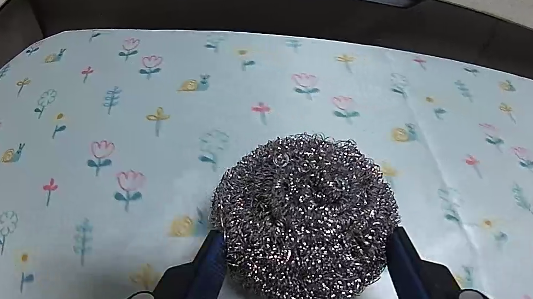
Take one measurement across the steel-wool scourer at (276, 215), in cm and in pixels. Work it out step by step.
Real size ≈ 6.3 cm
Edges: (211, 203), (389, 238)
Size in the image = √((389 − 211)² + (238 − 203)²) = 181 px
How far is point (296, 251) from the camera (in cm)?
10.3
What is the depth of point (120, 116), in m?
0.186
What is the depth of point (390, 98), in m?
0.223
